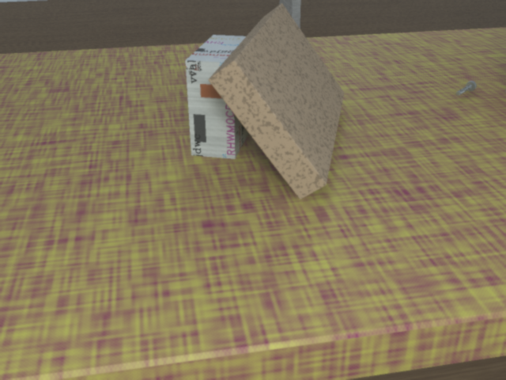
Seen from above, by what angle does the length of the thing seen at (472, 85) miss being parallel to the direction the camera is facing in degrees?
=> 42°.
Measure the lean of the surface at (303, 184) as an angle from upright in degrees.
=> 0°.
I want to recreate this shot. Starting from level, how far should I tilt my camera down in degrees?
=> 28°.
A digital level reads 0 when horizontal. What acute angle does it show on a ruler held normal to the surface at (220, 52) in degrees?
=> 90°.
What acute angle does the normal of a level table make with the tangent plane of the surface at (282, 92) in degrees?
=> 37°.
